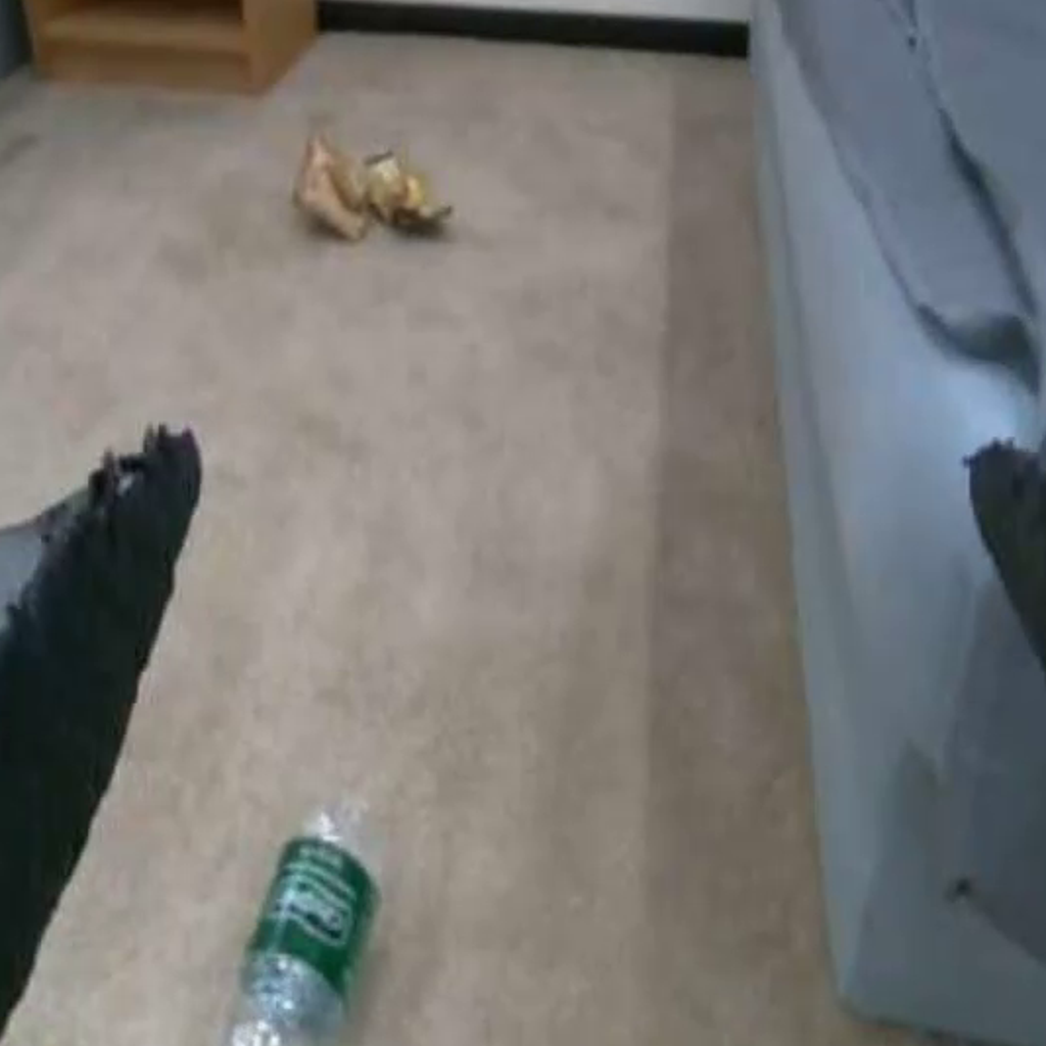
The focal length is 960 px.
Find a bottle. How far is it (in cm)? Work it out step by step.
Position in the image: (326, 896)
Opposite edges: (252, 936), (358, 966)
Apparent size = √((358 - 252)² + (966 - 936)²) = 110 px
Real size ≈ 5.7 cm
Depth = focal length × real size / apparent size = 960 × 5.7 / 110 = 49.7 cm
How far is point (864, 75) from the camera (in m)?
0.645
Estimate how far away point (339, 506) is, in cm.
85.6
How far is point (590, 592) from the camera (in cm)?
78.2
